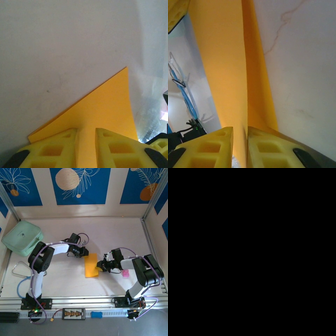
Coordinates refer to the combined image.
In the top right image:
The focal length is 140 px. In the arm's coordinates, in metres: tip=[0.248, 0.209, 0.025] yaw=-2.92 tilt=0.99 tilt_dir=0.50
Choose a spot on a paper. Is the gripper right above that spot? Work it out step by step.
Paper: pixel (224, 63)
Going straight down, the gripper lands at: (255, 123)
Gap right in the image ~ -0.041 m
Gap up in the image ~ 0.030 m
Image right, in the arm's axes = (cos(yaw), sin(yaw)) = (cos(-2.92), sin(-2.92)) = (-0.976, -0.220)
Image up, in the arm's axes = (-sin(yaw), cos(yaw)) = (0.220, -0.976)
Move = gap right * image right + gap up * image up = -0.041 * (-0.976, -0.220) + 0.030 * (0.220, -0.976) = (0.047, -0.020) m
New position = tip + move = (0.248, 0.209) + (0.047, -0.020) = (0.295, 0.189) m
Length of the move = sqrt(0.047**2 + (-0.020)**2) = 0.051 m
Lined up (within 0.02 m)? 0.051 >= 0.02, so no
